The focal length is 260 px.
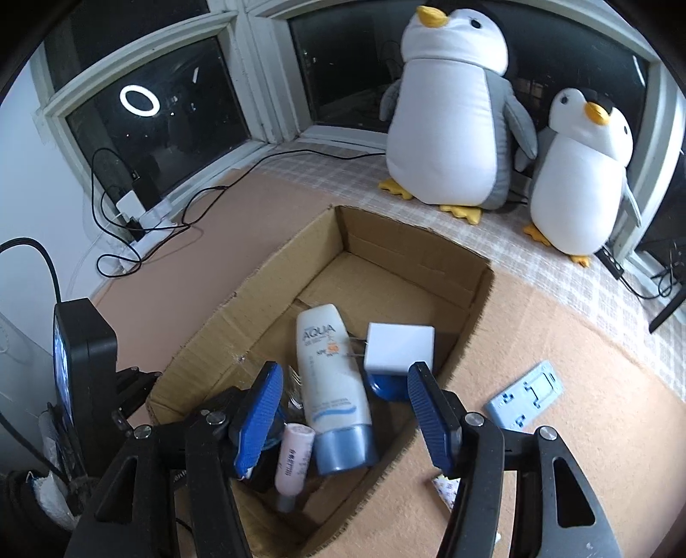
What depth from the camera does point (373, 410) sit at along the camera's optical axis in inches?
7.53

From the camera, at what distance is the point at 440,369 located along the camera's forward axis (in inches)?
7.75

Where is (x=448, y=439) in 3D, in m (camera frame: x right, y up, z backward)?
(0.029, -0.040, -0.063)

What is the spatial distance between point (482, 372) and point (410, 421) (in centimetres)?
7.5

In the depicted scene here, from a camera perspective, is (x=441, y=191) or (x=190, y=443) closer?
(x=190, y=443)

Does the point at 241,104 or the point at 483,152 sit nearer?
the point at 483,152

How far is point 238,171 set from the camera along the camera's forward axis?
0.479 meters

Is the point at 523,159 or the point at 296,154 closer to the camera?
the point at 523,159

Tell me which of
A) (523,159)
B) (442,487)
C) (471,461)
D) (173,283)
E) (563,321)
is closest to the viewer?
(471,461)

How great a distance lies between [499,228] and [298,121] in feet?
1.602

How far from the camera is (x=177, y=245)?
1.220 ft

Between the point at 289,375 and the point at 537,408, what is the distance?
21.5 cm

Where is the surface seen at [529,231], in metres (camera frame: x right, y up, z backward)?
(0.237, 0.085, -0.270)

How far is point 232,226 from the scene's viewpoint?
36.6 centimetres

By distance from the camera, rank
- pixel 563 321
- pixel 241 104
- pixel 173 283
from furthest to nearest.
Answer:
1. pixel 241 104
2. pixel 173 283
3. pixel 563 321

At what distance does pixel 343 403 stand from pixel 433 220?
0.247 metres

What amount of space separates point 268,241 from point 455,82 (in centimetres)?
29.6

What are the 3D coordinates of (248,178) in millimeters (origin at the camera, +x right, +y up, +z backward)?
(-187, 234, -456)

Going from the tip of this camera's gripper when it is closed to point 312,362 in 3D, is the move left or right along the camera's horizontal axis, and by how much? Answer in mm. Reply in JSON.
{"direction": "left", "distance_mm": 25}

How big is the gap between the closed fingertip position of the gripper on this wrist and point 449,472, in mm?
78

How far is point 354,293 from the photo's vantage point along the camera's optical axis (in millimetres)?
254

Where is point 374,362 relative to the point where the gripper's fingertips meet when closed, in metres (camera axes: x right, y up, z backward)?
(0.020, -0.006, -0.046)

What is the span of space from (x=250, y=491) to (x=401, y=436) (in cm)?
12.6

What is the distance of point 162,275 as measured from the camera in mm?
336

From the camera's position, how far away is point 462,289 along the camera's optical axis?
21.7 centimetres

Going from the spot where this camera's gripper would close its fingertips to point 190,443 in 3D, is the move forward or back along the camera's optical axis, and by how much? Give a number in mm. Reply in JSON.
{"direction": "back", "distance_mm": 68}

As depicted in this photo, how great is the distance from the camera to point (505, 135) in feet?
0.722
